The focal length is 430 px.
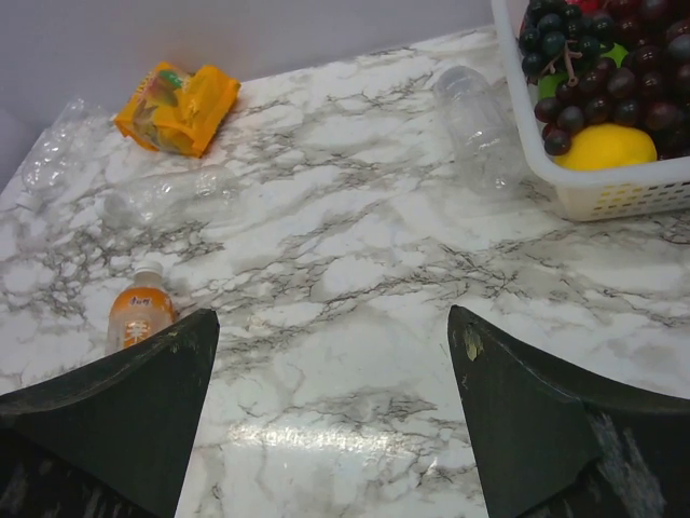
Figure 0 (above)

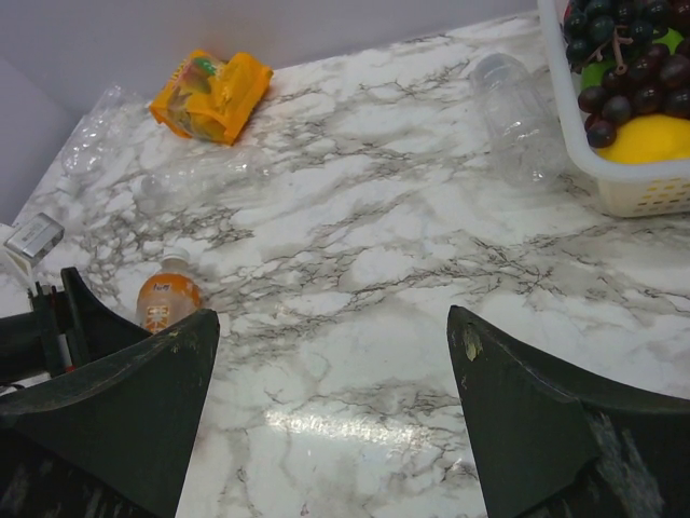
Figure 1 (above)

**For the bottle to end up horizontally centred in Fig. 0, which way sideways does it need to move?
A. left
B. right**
B

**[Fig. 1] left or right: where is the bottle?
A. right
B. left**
B

